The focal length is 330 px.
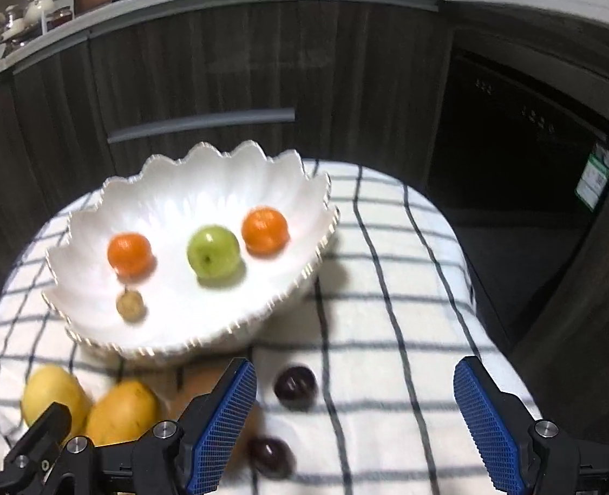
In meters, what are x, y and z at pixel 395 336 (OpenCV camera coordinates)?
(0.073, 0.072, 0.259)

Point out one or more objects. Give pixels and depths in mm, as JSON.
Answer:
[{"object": "white scalloped bowl", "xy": [288, 186], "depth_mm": 358}, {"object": "dishwasher", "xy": [528, 128], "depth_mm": 452}]

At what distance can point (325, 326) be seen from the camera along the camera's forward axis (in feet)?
0.889

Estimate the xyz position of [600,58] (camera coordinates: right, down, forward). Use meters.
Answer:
(0.366, -0.264, 0.251)

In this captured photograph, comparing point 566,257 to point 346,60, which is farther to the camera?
point 346,60

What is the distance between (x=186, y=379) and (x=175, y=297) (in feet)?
0.276

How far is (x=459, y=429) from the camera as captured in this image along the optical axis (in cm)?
19.1

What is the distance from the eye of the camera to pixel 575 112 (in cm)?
32.7

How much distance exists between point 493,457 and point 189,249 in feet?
0.907

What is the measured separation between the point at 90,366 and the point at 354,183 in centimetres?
37.9

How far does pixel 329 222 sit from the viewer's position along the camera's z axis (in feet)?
0.884

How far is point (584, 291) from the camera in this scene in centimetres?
34.2

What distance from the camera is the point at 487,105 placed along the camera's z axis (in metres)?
0.579

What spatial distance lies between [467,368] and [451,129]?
32.41 inches

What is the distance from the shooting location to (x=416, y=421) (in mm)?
201

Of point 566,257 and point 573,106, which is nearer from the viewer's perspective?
point 573,106

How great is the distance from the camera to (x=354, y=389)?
22.5cm

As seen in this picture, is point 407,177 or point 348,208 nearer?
point 348,208
